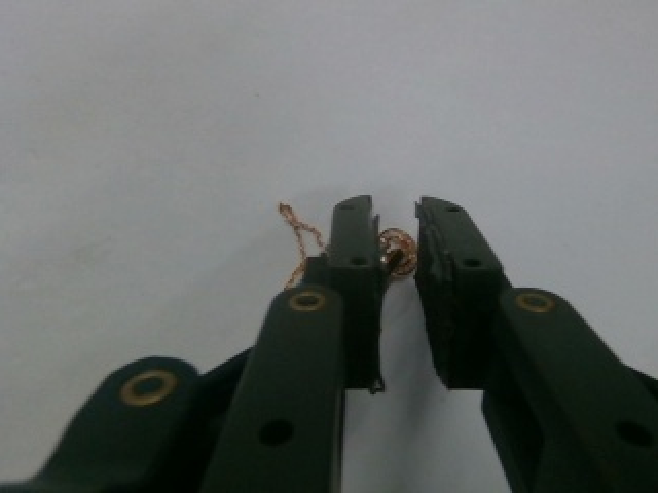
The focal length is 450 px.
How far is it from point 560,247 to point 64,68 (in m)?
0.140

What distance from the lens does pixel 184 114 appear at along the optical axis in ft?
0.395

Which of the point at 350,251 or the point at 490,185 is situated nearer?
the point at 350,251

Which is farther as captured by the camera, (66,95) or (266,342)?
(66,95)

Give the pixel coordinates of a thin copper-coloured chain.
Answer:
(295,222)

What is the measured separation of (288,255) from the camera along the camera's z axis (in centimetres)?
11.2

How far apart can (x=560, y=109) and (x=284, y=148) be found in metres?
0.085

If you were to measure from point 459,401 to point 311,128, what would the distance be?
0.263ft

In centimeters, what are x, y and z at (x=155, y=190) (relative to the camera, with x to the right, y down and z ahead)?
(-4.3, -1.4, 11.4)

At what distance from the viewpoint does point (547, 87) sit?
0.133 meters

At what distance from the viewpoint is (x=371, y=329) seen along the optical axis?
0.078 metres

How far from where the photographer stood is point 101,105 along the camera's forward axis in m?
0.119

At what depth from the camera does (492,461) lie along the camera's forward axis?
10.3cm

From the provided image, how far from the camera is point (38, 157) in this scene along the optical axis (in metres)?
0.114

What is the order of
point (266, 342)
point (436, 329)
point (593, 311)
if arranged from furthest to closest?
point (593, 311)
point (436, 329)
point (266, 342)

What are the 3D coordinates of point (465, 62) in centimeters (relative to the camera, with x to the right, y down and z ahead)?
(4.2, -5.6, 13.2)

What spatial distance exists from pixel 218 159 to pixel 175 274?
0.031 metres

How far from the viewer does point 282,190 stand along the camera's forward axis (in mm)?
117
